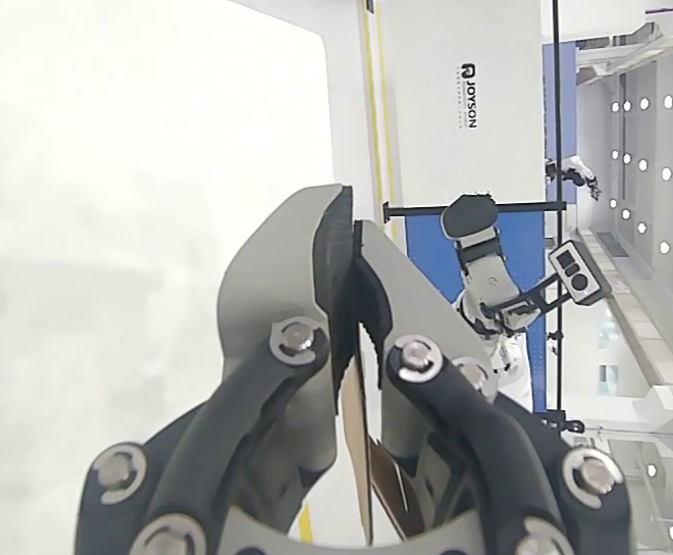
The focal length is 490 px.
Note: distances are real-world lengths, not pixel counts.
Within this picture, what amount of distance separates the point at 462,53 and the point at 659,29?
11.673 feet

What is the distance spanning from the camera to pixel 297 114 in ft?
2.20

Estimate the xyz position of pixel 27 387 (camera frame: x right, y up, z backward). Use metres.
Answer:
(-0.194, -0.069, -0.315)

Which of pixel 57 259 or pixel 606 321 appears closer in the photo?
pixel 57 259

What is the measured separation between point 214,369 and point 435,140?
9.446 ft

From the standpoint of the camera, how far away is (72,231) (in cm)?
34.2

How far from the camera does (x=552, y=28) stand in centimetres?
269.3

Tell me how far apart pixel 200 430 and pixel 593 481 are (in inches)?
2.33

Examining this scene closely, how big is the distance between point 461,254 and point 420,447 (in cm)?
44.8

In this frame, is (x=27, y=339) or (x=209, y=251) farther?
(x=209, y=251)

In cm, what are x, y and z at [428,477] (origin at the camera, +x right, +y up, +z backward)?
(1.6, -3.5, -8.7)

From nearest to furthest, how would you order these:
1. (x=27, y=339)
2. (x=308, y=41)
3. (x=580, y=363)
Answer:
1. (x=27, y=339)
2. (x=308, y=41)
3. (x=580, y=363)

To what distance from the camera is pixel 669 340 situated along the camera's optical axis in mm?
6544

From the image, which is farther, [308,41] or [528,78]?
[528,78]

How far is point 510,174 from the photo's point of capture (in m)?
3.02

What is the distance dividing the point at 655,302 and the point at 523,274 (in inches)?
192.66

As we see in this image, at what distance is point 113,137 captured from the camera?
0.37 m

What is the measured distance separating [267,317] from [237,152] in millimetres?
469

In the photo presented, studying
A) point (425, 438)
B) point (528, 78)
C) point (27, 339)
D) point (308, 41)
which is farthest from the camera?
point (528, 78)

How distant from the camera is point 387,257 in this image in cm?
12.0

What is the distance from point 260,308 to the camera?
0.323 feet

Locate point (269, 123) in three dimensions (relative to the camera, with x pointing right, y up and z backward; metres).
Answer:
(-0.084, 0.192, -0.600)

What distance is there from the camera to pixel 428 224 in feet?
10.89
